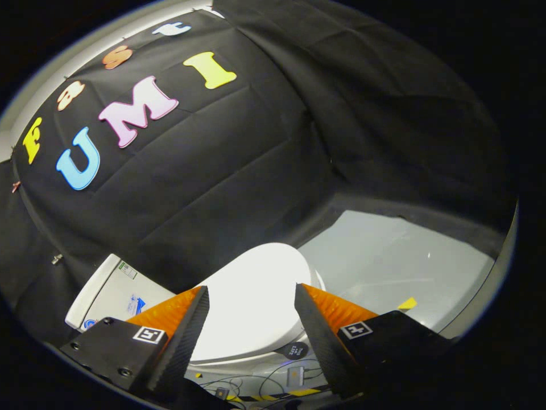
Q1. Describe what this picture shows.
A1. A gripper with black and orange fingers is in front of a white toilet, with black cloth hung behind it and colorful letters on the cloth.

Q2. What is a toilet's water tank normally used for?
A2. It holds the water used to flush the toilet.

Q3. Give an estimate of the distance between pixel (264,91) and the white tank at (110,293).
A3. ~42.3 inches

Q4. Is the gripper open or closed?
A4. It is open.

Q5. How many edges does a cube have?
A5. A cube has twelve edges.

